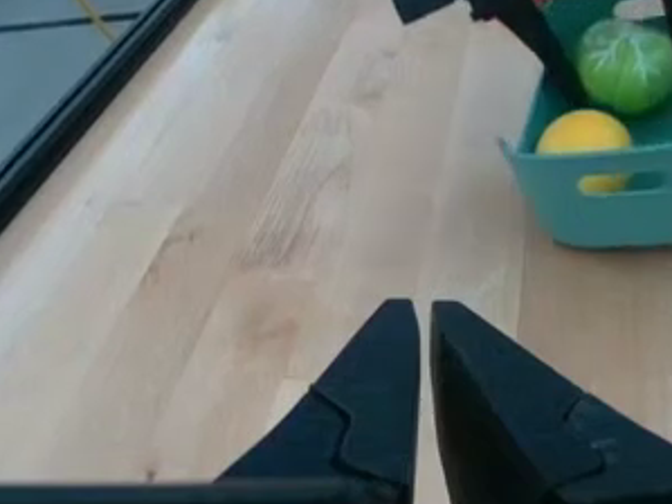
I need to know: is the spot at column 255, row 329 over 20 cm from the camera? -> yes
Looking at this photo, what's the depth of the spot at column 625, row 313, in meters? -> 0.292 m
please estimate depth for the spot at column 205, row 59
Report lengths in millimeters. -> 554 mm
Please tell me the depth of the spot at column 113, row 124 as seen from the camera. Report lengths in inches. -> 20.0 in
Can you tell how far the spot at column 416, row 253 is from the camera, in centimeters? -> 34.6 cm
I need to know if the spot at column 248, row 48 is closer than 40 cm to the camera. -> no
